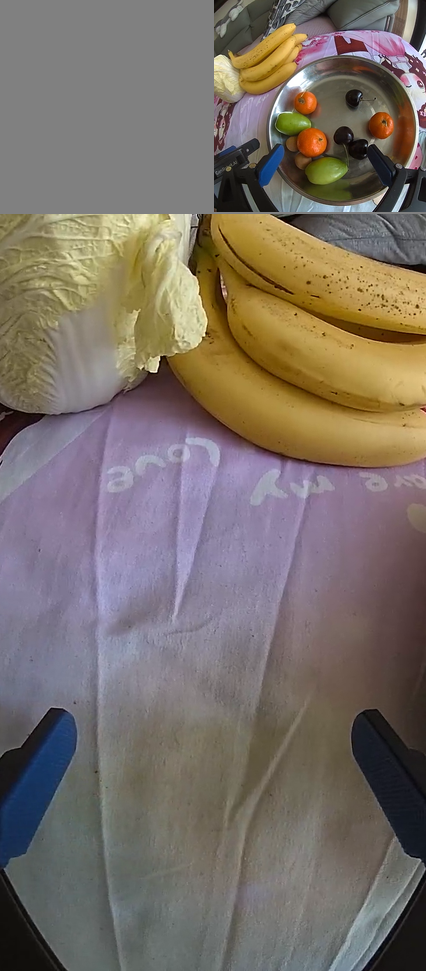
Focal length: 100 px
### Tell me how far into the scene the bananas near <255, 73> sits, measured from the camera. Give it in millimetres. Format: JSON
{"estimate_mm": 180}

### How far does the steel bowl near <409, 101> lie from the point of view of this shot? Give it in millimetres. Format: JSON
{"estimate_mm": 102}

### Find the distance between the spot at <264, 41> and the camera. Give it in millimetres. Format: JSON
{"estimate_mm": 155}

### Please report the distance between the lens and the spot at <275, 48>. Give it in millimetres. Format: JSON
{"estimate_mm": 181}

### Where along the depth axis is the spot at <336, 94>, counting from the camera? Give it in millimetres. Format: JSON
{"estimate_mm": 168}

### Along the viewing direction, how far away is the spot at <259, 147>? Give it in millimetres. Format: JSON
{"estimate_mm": 161}

